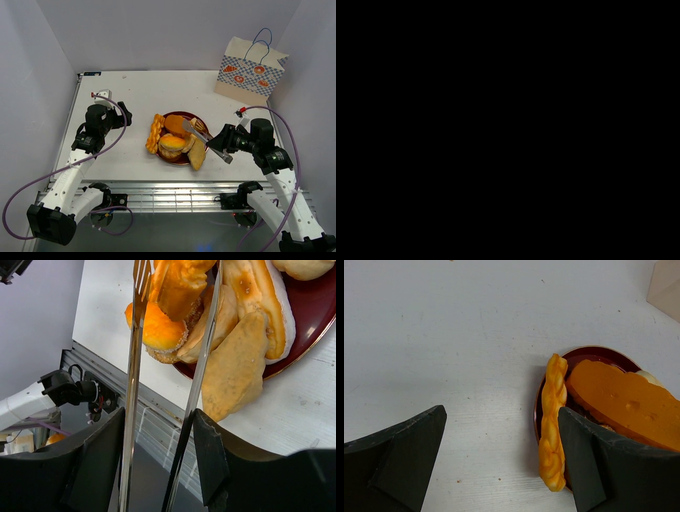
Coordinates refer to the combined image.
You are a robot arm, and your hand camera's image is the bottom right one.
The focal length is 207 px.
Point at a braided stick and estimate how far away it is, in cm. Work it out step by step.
Pixel: (553, 433)
Endpoints: (552, 491), (554, 353)
Span in the image = √((554 - 552)² + (491 - 353)²) = 138 px
Real span ≈ 21.7 cm
Distance from the camera = focal length × real span / span in the image = 207 × 21.7 / 138 = 32.5 cm
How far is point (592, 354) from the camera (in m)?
0.439
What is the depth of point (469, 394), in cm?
35.6
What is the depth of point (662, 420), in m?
0.289
